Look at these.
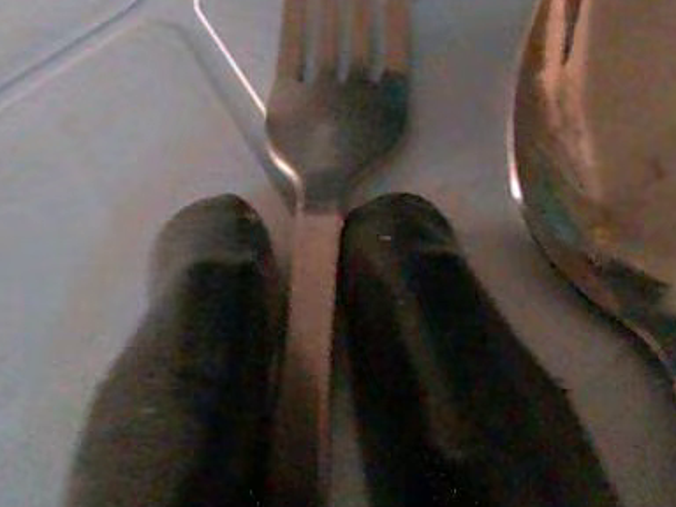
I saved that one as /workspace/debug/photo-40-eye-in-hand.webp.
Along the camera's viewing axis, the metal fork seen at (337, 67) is 0.12 m out.
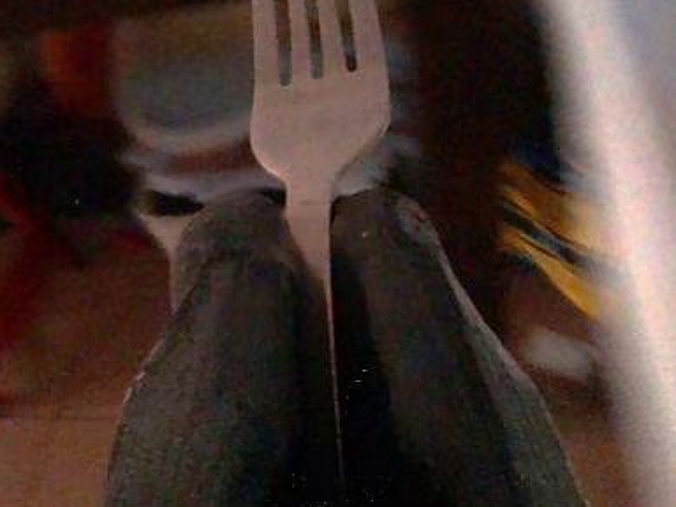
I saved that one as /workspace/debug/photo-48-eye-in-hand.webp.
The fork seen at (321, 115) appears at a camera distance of 0.11 m.
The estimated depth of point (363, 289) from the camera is 0.08 m.
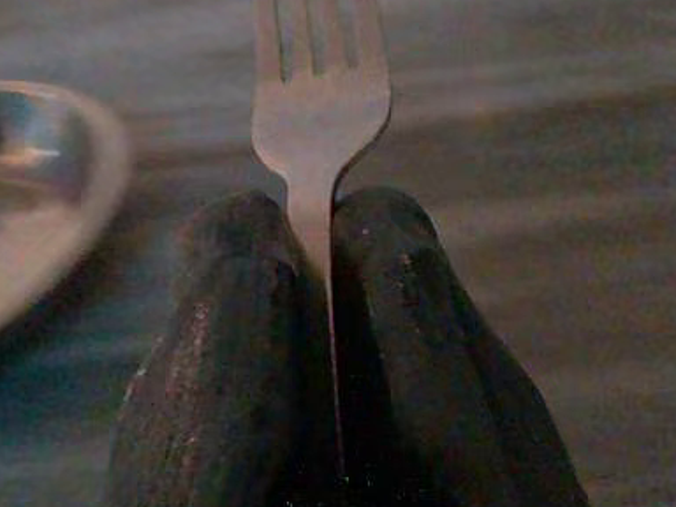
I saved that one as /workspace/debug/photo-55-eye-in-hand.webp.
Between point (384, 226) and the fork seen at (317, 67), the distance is 0.05 m.
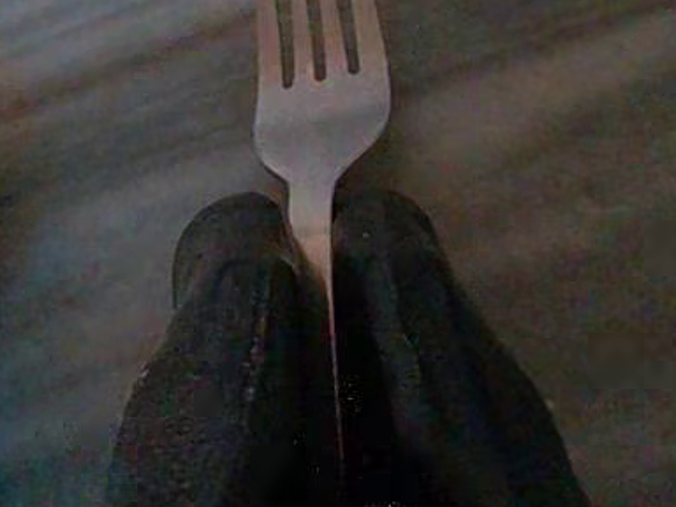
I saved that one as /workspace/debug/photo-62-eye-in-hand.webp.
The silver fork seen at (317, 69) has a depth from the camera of 0.13 m.
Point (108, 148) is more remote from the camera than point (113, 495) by 0.07 m.
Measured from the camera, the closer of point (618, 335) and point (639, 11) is point (618, 335).
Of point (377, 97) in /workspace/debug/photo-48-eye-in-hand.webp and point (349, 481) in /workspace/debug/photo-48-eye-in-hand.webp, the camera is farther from point (377, 97) in /workspace/debug/photo-48-eye-in-hand.webp.
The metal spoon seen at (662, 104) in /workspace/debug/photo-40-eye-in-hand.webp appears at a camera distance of 0.10 m.
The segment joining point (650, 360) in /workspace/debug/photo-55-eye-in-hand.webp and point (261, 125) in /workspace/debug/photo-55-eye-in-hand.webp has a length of 0.10 m.
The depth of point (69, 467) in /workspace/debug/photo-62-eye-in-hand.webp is 0.10 m.
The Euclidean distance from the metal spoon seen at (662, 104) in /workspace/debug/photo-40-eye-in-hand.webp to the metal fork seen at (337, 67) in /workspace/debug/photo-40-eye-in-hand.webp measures 0.05 m.
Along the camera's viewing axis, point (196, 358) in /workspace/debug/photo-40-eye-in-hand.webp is 0.07 m out.
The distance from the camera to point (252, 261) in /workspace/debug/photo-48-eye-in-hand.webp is 0.08 m.
